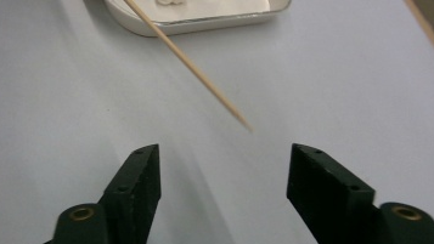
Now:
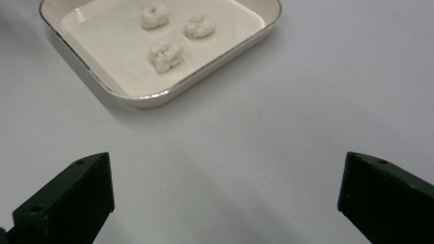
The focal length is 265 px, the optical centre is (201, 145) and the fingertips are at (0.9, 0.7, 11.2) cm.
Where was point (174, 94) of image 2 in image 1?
[167, 31]
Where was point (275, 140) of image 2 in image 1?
[241, 116]
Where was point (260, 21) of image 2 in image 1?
[266, 3]
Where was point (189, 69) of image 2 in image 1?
[187, 14]
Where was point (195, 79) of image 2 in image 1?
[192, 27]
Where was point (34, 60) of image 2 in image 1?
out of view
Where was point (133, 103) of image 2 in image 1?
[121, 20]
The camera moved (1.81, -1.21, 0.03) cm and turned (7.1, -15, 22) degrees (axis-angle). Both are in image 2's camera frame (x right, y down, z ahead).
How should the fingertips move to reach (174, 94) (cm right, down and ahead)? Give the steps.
In image 1: (167, 31)
Lens distortion: small
With the camera's turn undone = (167, 31) rotated by (-7.1, 15, -22) degrees = (203, 76)
Parallax in x = 203 - 174 = 29 px
Pixels from centre = 203 - 201 = 2 px
Depth = (focal length · move right - pixels from centre · move ahead) / parallax = (265 · 1.81 - 2 · 0.03) / 29 = (479.65 - 0.06) / 29 = 479.59 / 29 = 16.5 cm
Right of the camera = (x - centre x) · depth / focal length = (174 - 201) · 16.5 / 265 = -1.7 cm
Down from the camera = (y - centre y) · depth / focal length = (94 - 145) · 16.5 / 265 = -3.2 cm
Offset = (right, down, depth) - fingertips = (-1.7, -3.2, 16.5) - (0.9, 0.7, 11.2) = (-2.6, -3.9, 5.3) cm
Would the fingertips close on that exact spot? no
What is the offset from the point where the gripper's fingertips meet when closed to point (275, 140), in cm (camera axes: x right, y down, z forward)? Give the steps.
In image 1: (241, 116)
Lens distortion: small
With the camera's turn undone = (241, 116) rotated by (-7.1, 15, -22) degrees = (305, 120)
Parallax in x = 305 - 275 = 30 px
Pixels from centre = 305 - 201 = 104 px
Depth = (focal length · move right - pixels from centre · move ahead) / parallax = (265 · 1.81 - 104 · 0.03) / 30 = (479.65 - 3.12) / 30 = 476.53 / 30 = 15.9 cm
Right of the camera = (x - centre x) · depth / focal length = (275 - 201) · 15.9 / 265 = 4.4 cm
Down from the camera = (y - centre y) · depth / focal length = (140 - 145) · 15.9 / 265 = -0.3 cm
Offset = (right, down, depth) - fingertips = (4.4, -0.3, 15.9) - (0.9, 0.7, 11.2) = (3.5, -1.0, 4.7) cm
Would the fingertips close on that exact spot? no
